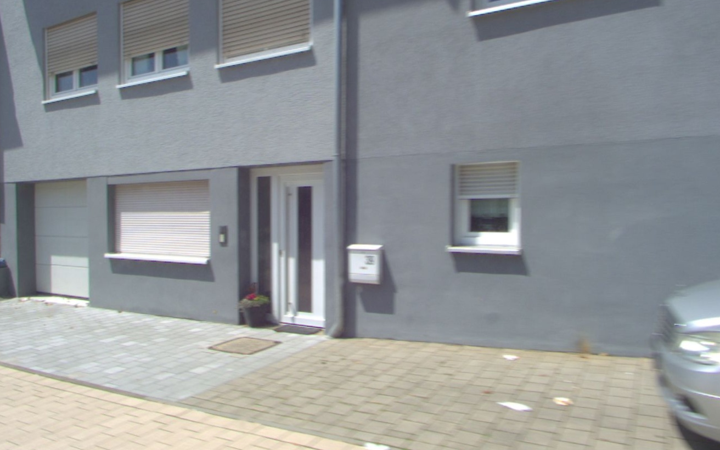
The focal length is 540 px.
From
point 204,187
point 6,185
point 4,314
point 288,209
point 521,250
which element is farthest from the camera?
point 6,185

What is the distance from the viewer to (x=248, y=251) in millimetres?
7364

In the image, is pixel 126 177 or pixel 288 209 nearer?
pixel 288 209

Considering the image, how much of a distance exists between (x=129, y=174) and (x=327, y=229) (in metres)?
3.78

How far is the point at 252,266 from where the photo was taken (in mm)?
7410

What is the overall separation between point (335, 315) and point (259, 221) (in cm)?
180

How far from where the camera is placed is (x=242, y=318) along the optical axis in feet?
23.8

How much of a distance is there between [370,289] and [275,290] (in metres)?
1.63

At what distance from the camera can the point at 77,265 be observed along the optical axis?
9555 millimetres

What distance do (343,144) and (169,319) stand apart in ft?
12.1

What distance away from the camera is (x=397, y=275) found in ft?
20.0

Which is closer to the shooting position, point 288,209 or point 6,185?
point 288,209

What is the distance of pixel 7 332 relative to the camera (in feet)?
22.8

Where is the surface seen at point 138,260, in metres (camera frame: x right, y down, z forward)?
(-3.47, 0.53, 8.19)

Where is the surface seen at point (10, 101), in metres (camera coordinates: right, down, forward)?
(-6.67, -2.27, 9.87)

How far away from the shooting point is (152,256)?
8142mm

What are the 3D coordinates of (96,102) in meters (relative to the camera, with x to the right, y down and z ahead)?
(-4.34, -1.94, 8.61)

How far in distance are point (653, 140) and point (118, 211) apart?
748 cm

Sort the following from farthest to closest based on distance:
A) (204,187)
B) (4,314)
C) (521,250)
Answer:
(4,314) > (204,187) > (521,250)

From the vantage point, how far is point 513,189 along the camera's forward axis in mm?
5635

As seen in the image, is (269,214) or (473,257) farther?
(269,214)

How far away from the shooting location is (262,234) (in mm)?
7564

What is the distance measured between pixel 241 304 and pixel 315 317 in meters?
0.99
